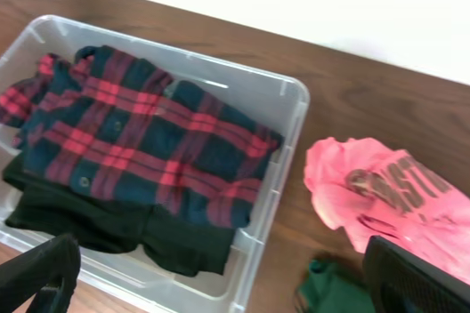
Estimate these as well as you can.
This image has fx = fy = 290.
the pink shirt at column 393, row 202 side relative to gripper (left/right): Right.
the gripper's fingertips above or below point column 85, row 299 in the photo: Above.
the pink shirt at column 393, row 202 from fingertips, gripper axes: 207 mm right / 129 mm down / 221 mm forward.
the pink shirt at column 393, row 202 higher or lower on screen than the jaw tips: Higher.
